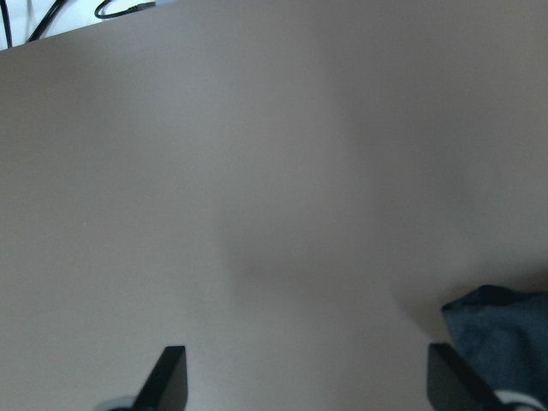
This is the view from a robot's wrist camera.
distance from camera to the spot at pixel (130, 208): 9.7 inches
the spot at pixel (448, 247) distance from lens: 9.0 inches
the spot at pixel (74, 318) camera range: 9.2 inches
